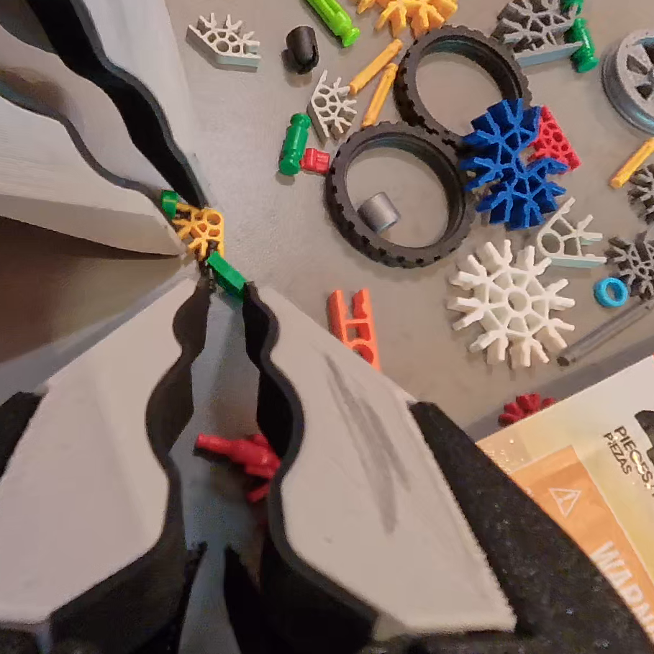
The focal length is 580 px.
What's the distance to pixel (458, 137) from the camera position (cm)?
18.6
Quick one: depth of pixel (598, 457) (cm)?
16.3
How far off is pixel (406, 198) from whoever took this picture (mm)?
182
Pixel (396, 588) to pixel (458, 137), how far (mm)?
150
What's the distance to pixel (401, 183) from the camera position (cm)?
18.3
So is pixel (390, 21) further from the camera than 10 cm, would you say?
Yes.
